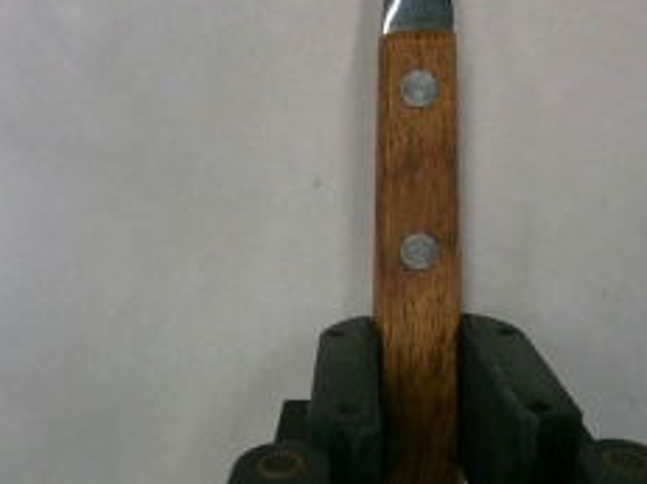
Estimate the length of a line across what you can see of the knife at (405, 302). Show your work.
True span ≈ 1.3 cm
Edge pixels: (373, 302), (460, 302)
Span in pixels = 460 − 373 = 87 px
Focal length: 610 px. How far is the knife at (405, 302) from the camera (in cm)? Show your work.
Distance = focal length × true span / span in pixels = 610 × 1.3 / 87 = 9.1 cm
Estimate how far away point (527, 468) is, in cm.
6.8
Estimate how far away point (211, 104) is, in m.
0.115
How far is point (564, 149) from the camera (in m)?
0.111
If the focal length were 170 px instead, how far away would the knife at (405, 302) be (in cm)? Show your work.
Distance = focal length × true span / span in pixels = 170 × 1.3 / 87 = 2.5 cm
